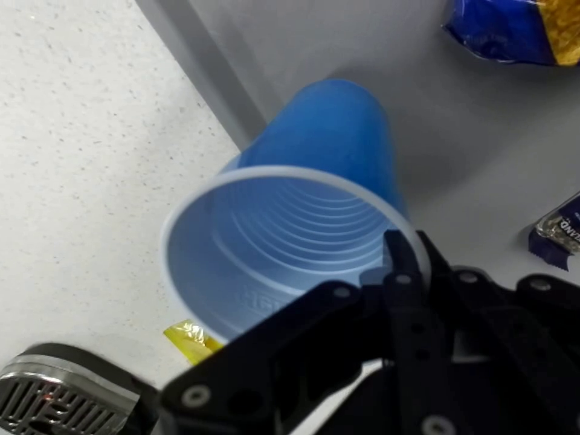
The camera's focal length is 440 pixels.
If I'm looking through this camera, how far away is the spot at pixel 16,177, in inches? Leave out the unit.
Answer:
14.3
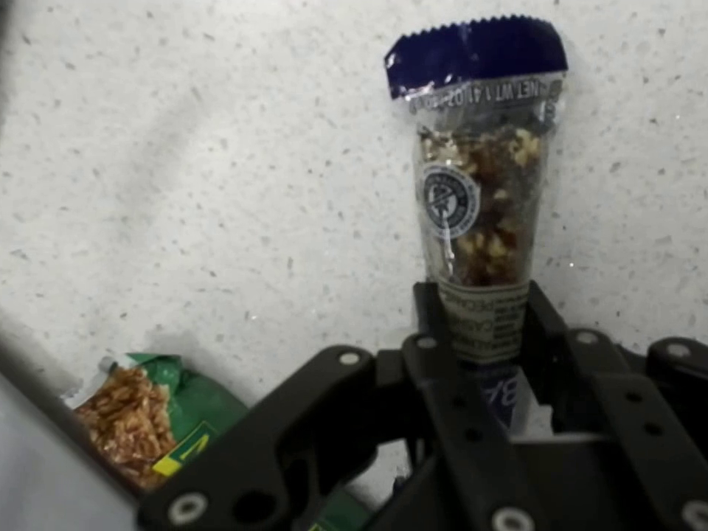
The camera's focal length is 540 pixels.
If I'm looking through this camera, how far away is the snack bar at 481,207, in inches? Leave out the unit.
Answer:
5.3
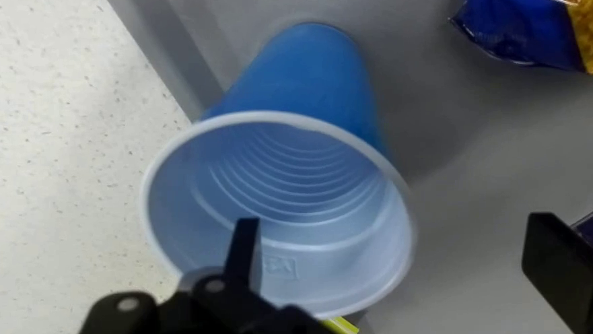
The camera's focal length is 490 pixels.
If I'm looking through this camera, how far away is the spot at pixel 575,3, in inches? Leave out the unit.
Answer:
6.7
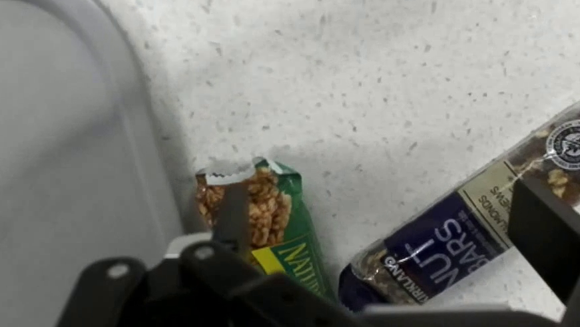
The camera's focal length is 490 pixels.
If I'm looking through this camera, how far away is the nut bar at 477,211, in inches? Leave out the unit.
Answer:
7.9
